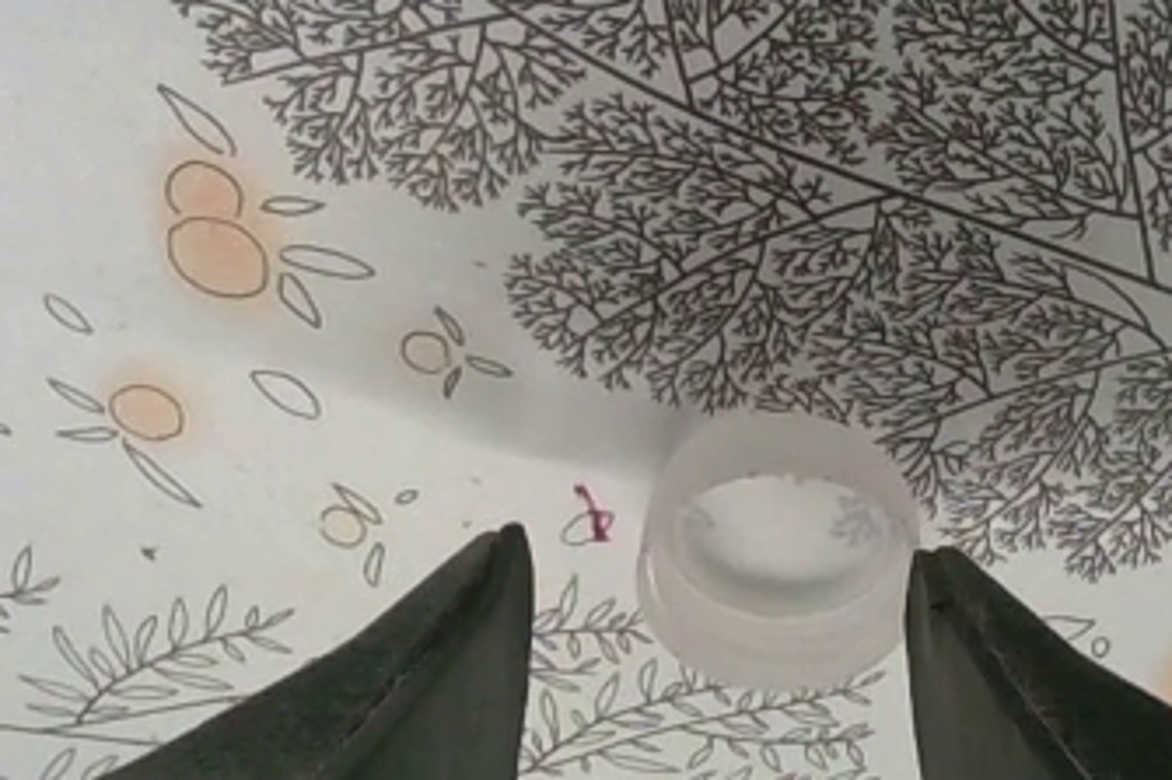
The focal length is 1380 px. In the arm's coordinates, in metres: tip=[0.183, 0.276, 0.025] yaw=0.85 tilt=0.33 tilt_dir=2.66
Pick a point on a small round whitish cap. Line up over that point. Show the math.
Small round whitish cap: pixel (785, 522)
Spot straight below the gripper: (728, 506)
Offset right in the picture ≈ 0.007 m
Offset up in the picture ≈ -0.003 m
Picture right, in the arm's axes = (cos(yaw), sin(yaw)) = (cos(0.85), sin(0.85)) = (0.660, 0.751)
Picture up, in the arm's axes = (-sin(yaw), cos(yaw)) = (-0.751, 0.660)
Move = offset right · picture right + offset up · picture up = 0.007 · (0.660, 0.751) + (-0.003) · (-0.751, 0.660) = (0.007, 0.003) m
New position = tip + move = (0.183, 0.276) + (0.007, 0.003) = (0.190, 0.279) m
Distance to move = √(0.007² + 0.003²) = 0.008 m
Lined up before the move (within 0.02 m)? 0.008 < 0.02, so yes
